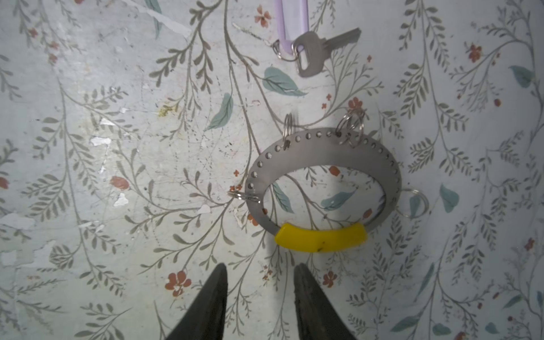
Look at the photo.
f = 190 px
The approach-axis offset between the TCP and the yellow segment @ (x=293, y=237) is 4.8 cm.
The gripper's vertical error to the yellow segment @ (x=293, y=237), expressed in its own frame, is 2.8 cm down.
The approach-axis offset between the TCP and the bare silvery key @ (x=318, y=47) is 8.7 cm.
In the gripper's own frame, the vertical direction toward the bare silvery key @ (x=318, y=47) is up.
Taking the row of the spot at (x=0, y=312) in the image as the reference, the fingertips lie above it.
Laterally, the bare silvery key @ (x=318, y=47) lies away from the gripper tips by 4.0 cm to the right.
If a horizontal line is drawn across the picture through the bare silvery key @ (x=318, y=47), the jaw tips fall below it.
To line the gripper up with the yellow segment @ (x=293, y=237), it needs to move 2.6 cm to the right.
